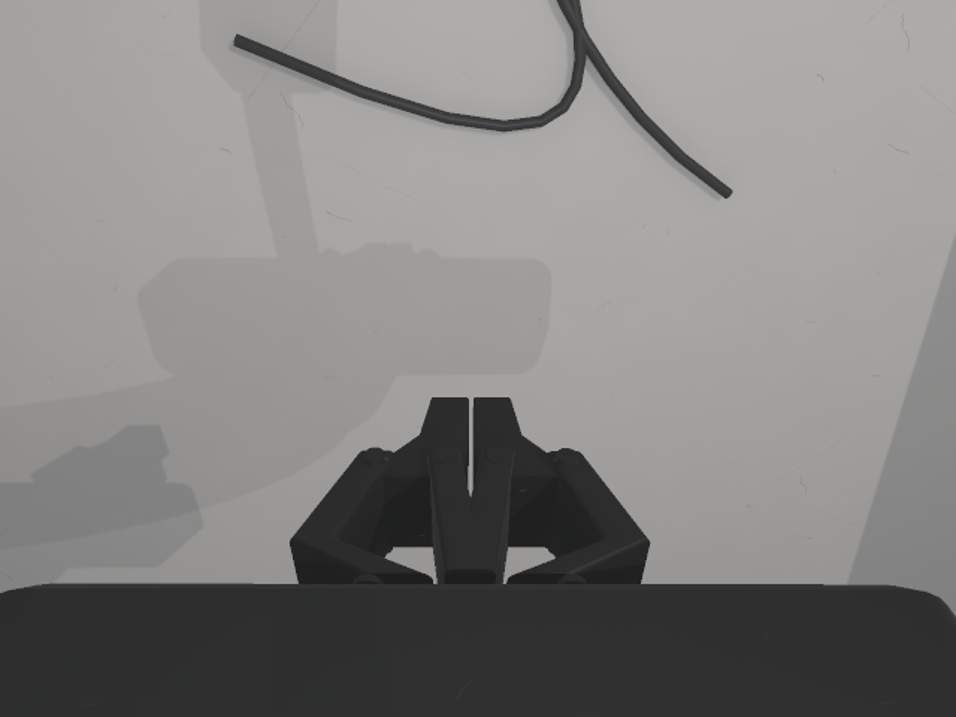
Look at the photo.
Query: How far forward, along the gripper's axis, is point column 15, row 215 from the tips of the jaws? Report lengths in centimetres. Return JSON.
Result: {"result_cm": 24.4}
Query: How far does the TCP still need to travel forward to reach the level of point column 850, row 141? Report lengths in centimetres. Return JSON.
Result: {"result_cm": 26.4}
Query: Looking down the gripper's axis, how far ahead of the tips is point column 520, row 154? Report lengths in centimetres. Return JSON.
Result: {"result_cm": 25.6}
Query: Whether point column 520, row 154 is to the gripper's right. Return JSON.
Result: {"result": true}
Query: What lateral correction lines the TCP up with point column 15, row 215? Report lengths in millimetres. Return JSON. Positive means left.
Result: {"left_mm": 274}
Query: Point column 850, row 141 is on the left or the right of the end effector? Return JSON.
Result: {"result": "right"}
